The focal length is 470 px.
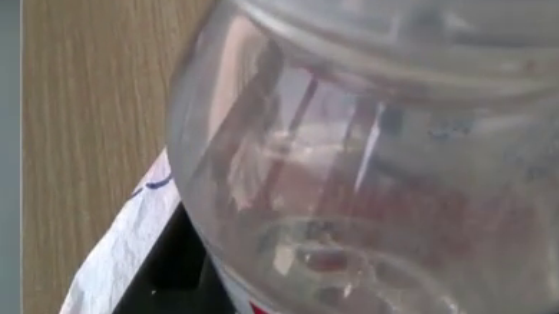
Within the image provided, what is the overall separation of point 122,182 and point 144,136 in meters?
0.027

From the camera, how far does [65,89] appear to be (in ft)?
0.878

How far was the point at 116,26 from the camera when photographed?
0.950 feet

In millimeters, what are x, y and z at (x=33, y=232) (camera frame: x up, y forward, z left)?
(-36, 227, 114)

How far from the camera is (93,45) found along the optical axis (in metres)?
0.283

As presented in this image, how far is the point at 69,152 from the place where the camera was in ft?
0.813

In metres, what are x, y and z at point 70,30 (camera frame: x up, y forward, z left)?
(0.075, 0.289, 0.122)

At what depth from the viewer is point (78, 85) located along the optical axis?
0.882 ft

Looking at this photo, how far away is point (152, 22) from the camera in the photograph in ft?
0.955

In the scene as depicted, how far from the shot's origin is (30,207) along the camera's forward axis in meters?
0.233

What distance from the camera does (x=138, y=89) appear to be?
26.6cm

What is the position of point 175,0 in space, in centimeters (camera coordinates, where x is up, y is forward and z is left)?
(9.7, 30.0, 6.4)

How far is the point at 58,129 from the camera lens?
0.255 metres
